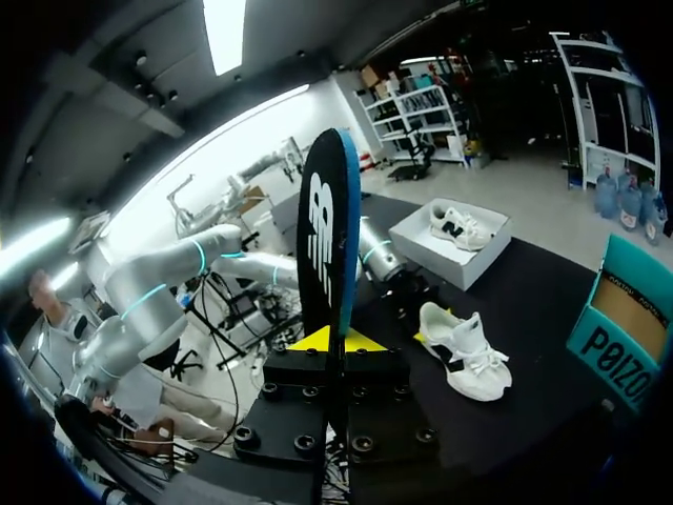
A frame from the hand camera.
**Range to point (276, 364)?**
About 75mm

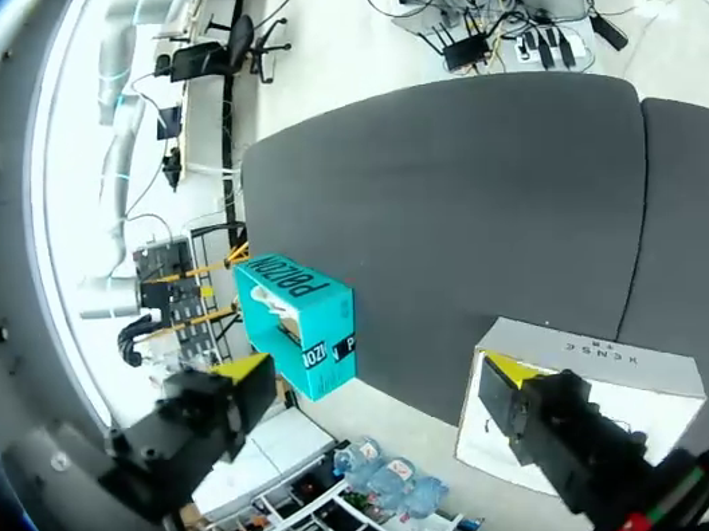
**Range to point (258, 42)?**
About 1887mm

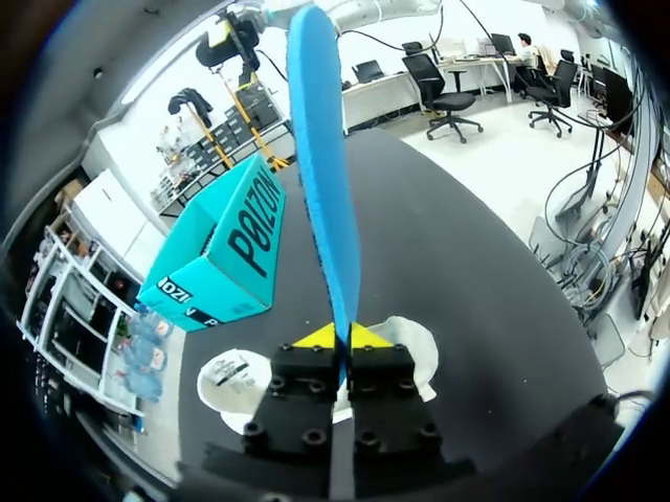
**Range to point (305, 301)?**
About 349mm

